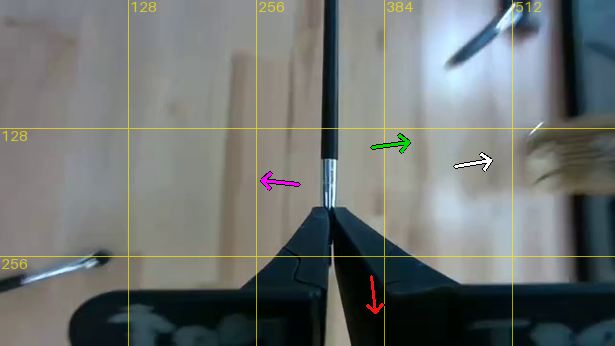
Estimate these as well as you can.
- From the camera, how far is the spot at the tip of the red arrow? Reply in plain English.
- The spot at the tip of the red arrow appears at a camera distance of 6.4 centimeters.
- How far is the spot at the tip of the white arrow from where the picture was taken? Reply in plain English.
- The camera is separated from the spot at the tip of the white arrow by 31.8 centimeters.
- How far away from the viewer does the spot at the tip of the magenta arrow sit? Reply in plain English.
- The z-distance from the camera to the spot at the tip of the magenta arrow is 21.9 centimeters.
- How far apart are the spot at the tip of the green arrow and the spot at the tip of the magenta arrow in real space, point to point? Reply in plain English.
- The estimated distance from the spot at the tip of the magenta arrow to the spot at the tip of the green arrow is 13.7 centimeters.
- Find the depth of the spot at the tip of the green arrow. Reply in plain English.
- The camera sees the spot at the tip of the green arrow at a depth of 27.5 centimeters.
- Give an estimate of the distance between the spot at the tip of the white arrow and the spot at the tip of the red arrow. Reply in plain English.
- The actual distance between the spot at the tip of the white arrow and the spot at the tip of the red arrow is close to 31.1 centimeters.
